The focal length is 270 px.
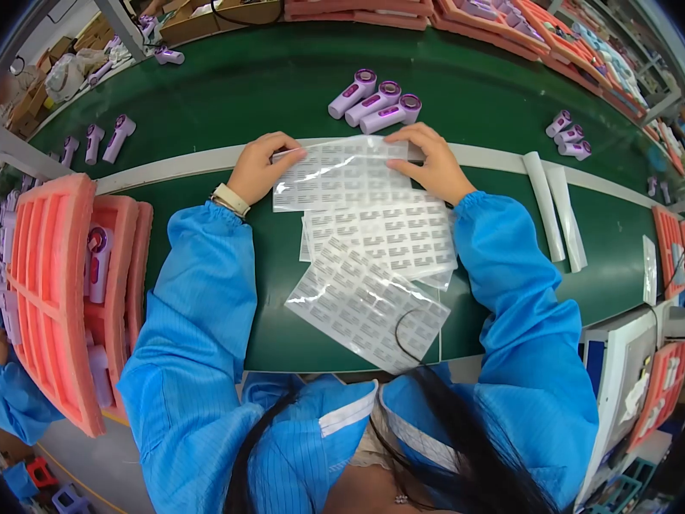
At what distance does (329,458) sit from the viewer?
5.95 inches

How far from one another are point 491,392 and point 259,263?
31.1 cm

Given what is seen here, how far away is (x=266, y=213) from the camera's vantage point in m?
0.352

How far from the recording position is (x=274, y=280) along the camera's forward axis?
342mm

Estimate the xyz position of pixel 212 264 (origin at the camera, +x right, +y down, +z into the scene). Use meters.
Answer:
(-0.150, 0.008, 0.277)

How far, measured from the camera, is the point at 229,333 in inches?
11.84

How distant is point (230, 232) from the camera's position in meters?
0.307

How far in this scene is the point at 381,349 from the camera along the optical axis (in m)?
0.331

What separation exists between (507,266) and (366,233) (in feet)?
0.634

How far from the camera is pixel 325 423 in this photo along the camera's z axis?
6.85 inches

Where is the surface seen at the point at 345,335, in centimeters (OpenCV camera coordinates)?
(0.3, 10.1, 33.3)

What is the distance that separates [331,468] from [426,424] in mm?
89

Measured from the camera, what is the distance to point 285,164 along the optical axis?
0.326 m

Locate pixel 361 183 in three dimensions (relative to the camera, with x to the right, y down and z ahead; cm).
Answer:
(2.6, -10.3, 36.2)

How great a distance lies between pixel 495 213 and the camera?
287mm

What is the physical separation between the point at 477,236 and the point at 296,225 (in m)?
0.234
